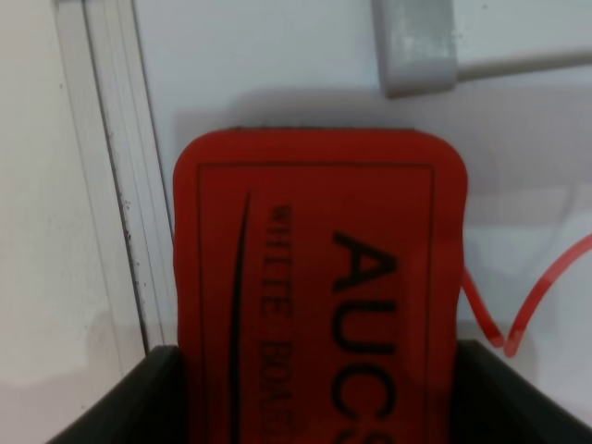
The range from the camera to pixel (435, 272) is 3.7 in.
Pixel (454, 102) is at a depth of 4.3 in.
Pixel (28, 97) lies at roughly 4.4 in from the camera.
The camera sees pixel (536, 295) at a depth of 4.5 in.
